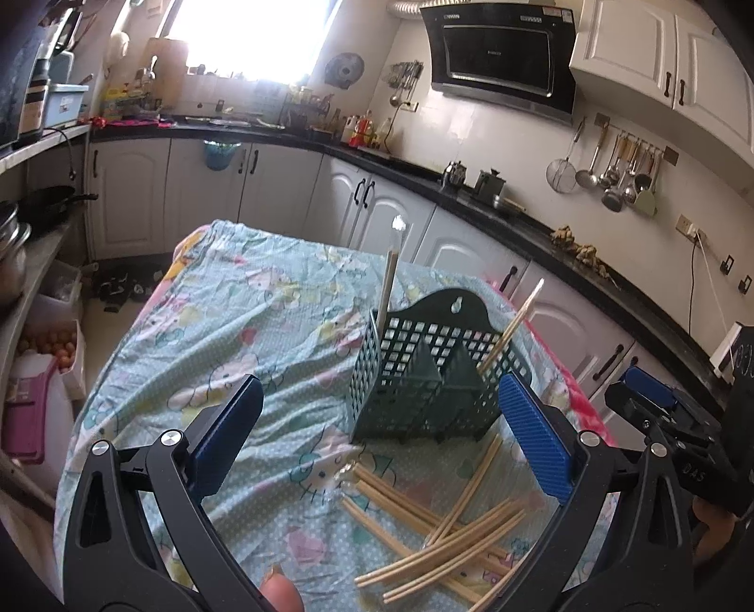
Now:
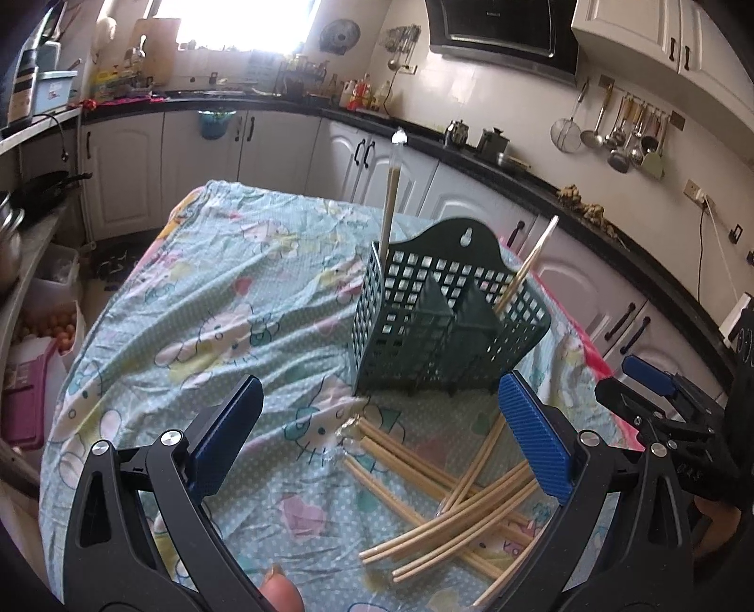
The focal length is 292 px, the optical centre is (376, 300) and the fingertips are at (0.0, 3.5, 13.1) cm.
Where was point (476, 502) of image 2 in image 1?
[459, 536]
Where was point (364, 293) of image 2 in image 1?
[362, 355]
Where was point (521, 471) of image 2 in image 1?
[502, 509]
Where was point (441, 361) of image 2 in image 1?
[430, 414]
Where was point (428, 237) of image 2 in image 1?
[422, 306]
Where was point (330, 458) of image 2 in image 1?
[330, 499]
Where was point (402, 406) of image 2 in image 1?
[394, 453]
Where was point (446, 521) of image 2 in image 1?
[432, 552]
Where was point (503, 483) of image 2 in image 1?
[484, 520]
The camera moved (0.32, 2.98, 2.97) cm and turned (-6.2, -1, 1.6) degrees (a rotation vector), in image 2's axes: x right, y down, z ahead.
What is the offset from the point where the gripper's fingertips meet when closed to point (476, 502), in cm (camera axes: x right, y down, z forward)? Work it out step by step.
Same point in image 1: (459, 536)
Lens distortion: too large to triangulate
Estimated depth ≈ 18.9 cm
Right of the camera ≈ 8.3 cm
Down from the camera ≈ 16.8 cm
Offset = (right, down, depth) − fingertips = (8.3, 16.8, 18.9) − (0.0, 3.5, 13.1) = (8.3, 13.3, 5.8) cm
If I closed now, would that point be between the fingertips? no
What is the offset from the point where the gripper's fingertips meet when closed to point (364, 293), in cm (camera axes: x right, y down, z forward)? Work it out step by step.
Same point in image 1: (362, 355)
Lens distortion: small
Corrected for the turn = (362, 355) rotated by (6.2, 1, -1.6) degrees = (368, 323)
Disparity in y = 323 − 293 = 30 px
Pixels from centre = 323 − 300 = 23 px
Depth = (focal length × move down − pixels from centre × move ahead) ÷ disparity = (292 × 2.98 − 23 × 2.97) ÷ 30 = (870.16 − 68.31) ÷ 30 = 801.85 ÷ 30 = 26.7 cm
Right of the camera = (x − centre x) × depth ÷ focal length = (364 − 376) × 26.7 ÷ 292 = -1.1 cm
Down from the camera = (y − centre y) × depth ÷ focal length = (293 − 300) × 26.7 ÷ 292 = -0.6 cm
Offset = (right, down, depth) − fingertips = (-1.1, -0.6, 26.7) − (0.0, 3.5, 13.1) = (-1.1, -4.1, 13.6) cm
If I closed now, would that point be between the fingertips? no
